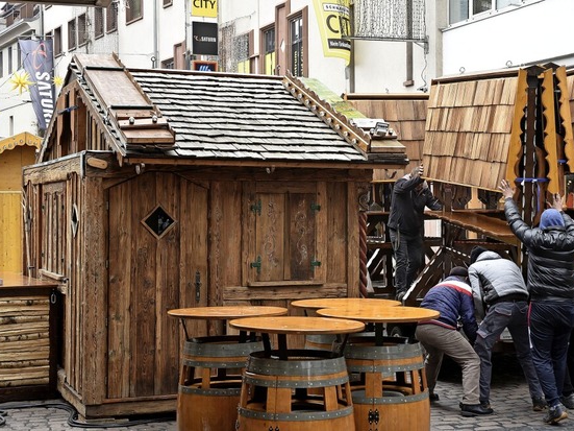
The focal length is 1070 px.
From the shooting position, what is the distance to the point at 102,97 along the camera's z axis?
10186 mm

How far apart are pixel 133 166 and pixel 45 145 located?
12.2 feet

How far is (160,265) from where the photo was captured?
388 inches

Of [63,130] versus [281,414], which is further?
[63,130]

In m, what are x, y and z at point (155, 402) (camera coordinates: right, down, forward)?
(-1.20, 1.70, 9.79)

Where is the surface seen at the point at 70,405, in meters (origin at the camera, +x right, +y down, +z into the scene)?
(-2.11, 1.85, 10.43)

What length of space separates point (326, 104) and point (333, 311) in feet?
11.2

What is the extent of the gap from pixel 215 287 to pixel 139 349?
2.99 feet

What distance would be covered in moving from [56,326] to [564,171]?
5727mm

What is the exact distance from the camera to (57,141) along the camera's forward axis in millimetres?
12317

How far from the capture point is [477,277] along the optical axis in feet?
33.5

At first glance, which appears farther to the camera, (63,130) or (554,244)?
(63,130)

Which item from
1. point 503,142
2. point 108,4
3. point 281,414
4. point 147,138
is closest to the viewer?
point 108,4

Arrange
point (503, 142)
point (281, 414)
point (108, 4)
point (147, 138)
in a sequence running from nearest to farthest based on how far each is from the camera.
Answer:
point (108, 4) < point (281, 414) < point (147, 138) < point (503, 142)

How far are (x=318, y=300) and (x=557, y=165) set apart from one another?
11.6 ft

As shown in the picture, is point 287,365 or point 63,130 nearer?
point 287,365

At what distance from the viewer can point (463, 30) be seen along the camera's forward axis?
2170cm

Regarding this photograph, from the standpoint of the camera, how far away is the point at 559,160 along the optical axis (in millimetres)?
11664

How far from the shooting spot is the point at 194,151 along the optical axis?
31.5 ft

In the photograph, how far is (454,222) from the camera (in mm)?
12244

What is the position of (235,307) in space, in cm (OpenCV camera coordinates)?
(-44, 80, 929)

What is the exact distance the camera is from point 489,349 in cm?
1016

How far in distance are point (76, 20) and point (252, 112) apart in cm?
3767
